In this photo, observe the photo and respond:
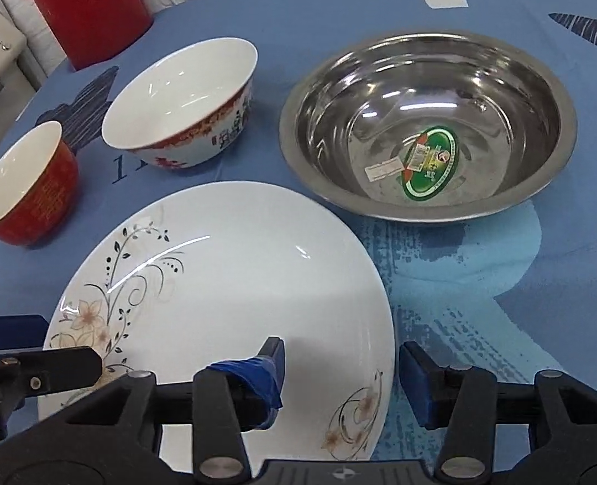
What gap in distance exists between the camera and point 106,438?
6.0 cm

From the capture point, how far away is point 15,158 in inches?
11.95

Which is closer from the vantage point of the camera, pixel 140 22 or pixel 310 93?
pixel 310 93

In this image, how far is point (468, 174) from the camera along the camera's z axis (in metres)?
0.209

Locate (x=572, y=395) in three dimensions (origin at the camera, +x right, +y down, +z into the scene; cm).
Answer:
(5.9, 3.4, 7.1)

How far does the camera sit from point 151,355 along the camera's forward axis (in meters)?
0.199

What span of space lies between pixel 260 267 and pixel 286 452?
89mm

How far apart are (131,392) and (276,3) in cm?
45.7

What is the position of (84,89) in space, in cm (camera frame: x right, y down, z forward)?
(-27.5, -19.1, 44.5)

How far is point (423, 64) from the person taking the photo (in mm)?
220

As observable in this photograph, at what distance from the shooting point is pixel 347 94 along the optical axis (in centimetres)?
22.7

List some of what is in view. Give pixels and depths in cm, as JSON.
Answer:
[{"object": "steel bowl", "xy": [427, 126], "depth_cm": 22.7}]

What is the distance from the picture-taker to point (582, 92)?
0.728 ft

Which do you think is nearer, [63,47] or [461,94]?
[461,94]

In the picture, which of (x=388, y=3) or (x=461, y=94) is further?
(x=388, y=3)

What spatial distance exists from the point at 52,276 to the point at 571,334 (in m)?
0.327

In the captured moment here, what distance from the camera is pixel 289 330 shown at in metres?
0.170

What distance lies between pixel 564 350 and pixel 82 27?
0.615m
